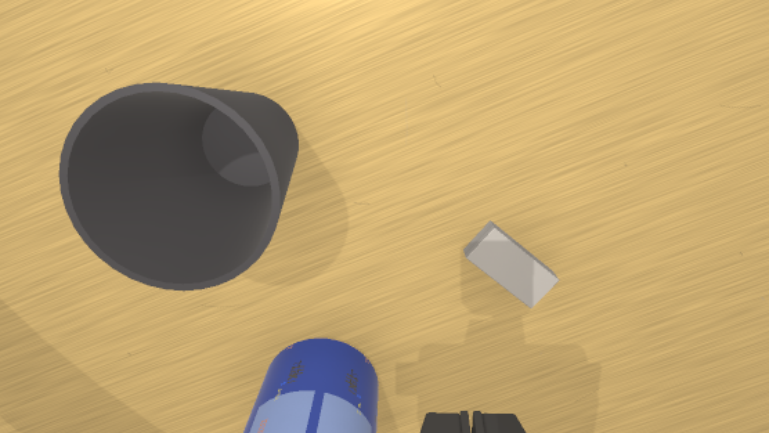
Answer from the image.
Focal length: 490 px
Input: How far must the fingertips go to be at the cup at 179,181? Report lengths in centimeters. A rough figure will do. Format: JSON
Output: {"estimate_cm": 21}
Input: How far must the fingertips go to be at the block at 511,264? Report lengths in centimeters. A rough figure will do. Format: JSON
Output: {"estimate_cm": 21}
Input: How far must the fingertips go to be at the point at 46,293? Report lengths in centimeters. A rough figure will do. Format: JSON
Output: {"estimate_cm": 32}
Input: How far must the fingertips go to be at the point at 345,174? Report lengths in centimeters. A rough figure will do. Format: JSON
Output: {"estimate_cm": 21}
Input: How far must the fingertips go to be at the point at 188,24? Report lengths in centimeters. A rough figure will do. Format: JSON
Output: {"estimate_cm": 25}
